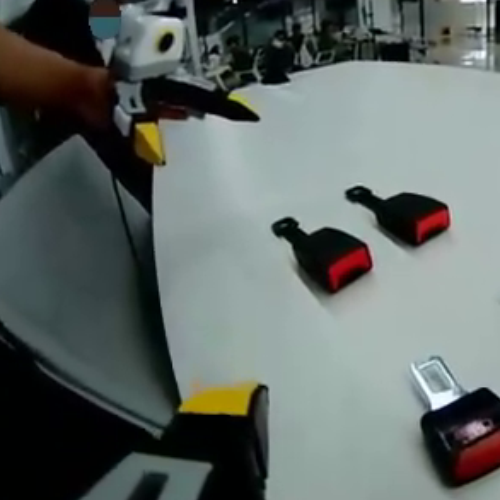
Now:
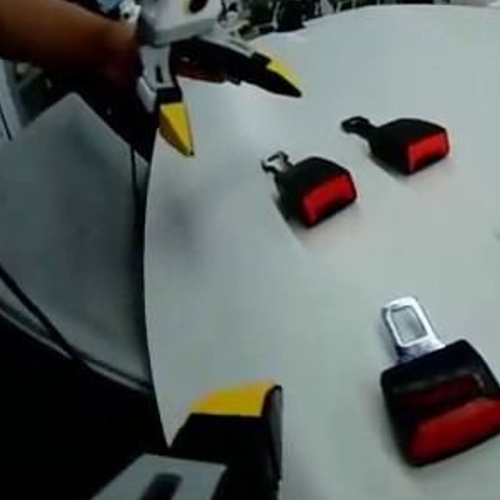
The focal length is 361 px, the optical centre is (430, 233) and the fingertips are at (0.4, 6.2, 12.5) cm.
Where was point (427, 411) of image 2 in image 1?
[460, 443]
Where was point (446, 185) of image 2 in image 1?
[448, 254]
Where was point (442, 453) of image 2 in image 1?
[473, 475]
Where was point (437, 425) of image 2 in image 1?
[469, 453]
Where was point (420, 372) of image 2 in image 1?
[453, 414]
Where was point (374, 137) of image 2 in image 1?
[380, 209]
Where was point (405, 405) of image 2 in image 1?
[442, 440]
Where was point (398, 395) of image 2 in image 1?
[436, 432]
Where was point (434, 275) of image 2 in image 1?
[446, 336]
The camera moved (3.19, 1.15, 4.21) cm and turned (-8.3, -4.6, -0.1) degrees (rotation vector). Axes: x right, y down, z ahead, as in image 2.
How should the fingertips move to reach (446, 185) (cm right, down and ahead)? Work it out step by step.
Match in image 1: (448, 254)
Lens distortion: small
Without the rotation = (448, 254) rotated by (8.3, 4.6, 0.1) degrees = (477, 202)
Parallax in x = 477 - 446 = 31 px
Pixels from centre = 477 - 430 = 47 px
Depth = (focal length * move right - pixels from centre * move ahead) / parallax = (361 * 3.19 - 47 * 4.21) / 31 = (1151.59 - 197.87) / 31 = 953.72 / 31 = 30.8 cm
Right of the camera = (x - centre x) * depth / focal length = (446 - 430) * 30.8 / 361 = 1.4 cm
Down from the camera = (y - centre y) * depth / focal length = (185 - 233) * 30.8 / 361 = -4.1 cm
Offset = (right, down, depth) - fingertips = (1.4, -4.1, 30.8) - (0.4, 6.2, 12.5) = (1.0, -10.3, 18.3) cm
Would the fingertips close on that exact spot? no
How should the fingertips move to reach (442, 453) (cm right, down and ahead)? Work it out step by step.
Match in image 1: (473, 475)
Lens distortion: too large to triangulate
Depth ≈ 13.4 cm
Right of the camera ≈ 0.5 cm
Down from the camera ≈ 9.4 cm
Offset = (right, down, depth) - fingertips = (0.5, 9.4, 13.4) - (0.4, 6.2, 12.5) = (0.1, 3.2, 0.9) cm
Would the fingertips close on that exact spot? no
